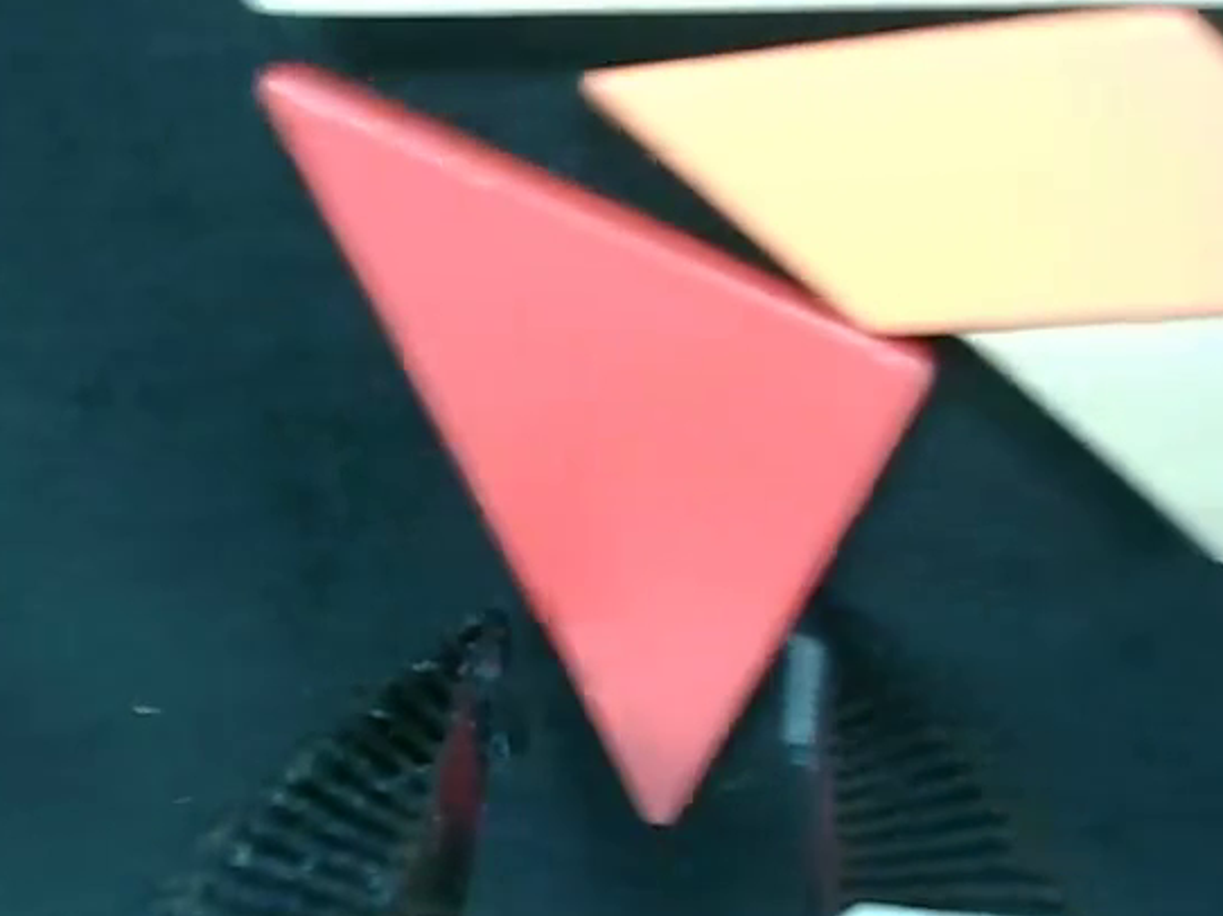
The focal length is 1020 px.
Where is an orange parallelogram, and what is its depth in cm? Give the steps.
Position in the image: (1007, 165)
Edges: (956, 26), (974, 328)
Span in the image = √((974 - 956)² + (328 - 26)²) = 303 px
True span ≈ 2.7 cm
Depth = focal length × true span / span in the image = 1020 × 2.7 / 303 = 9.1 cm
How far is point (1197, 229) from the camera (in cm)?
9.1
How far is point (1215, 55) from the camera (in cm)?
8.5
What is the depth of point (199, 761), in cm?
15.6
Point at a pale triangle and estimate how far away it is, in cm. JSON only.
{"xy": [1188, 423], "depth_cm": 10.1}
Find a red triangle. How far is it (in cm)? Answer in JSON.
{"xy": [621, 470], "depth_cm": 11.3}
